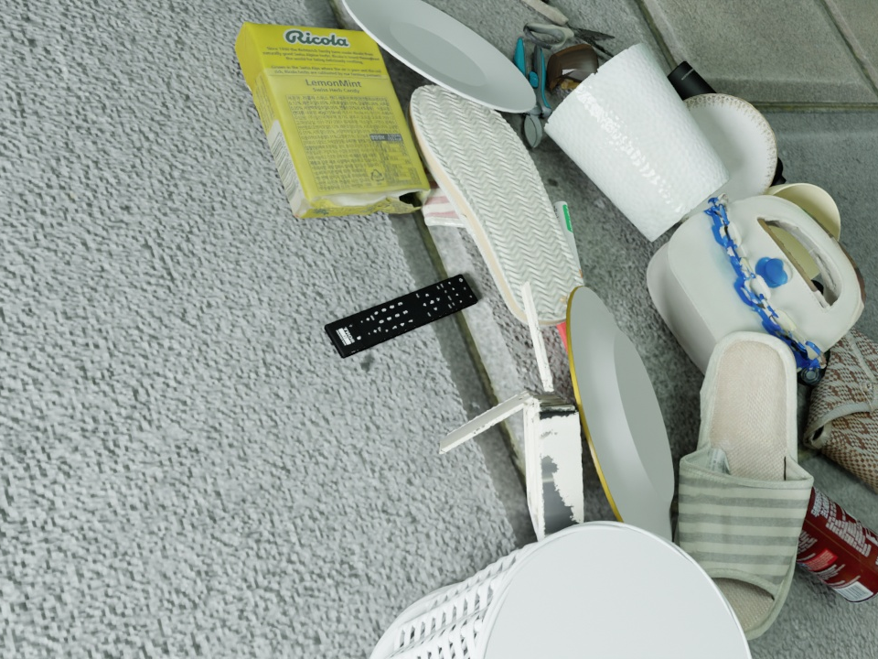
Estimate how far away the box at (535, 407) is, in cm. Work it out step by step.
Opposite edges: (524, 283), (538, 539)
Real size ≈ 18.8 cm
Apparent size = √((538 − 524)² + (539 − 283)²) = 256 px
Focal length ≈ 840 px
Depth = focal length × real size ÷ apparent size = 840 × 18.8 ÷ 256 = 61.7 cm
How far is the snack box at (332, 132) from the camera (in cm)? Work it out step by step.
Opposite edges: (245, 22), (418, 208)
Real size ≈ 22.1 cm
Apparent size = √((418 − 245)² + (208 − 22)²) = 254 px
Depth = focal length × real size ÷ apparent size = 840 × 22.1 ÷ 254 = 73.1 cm
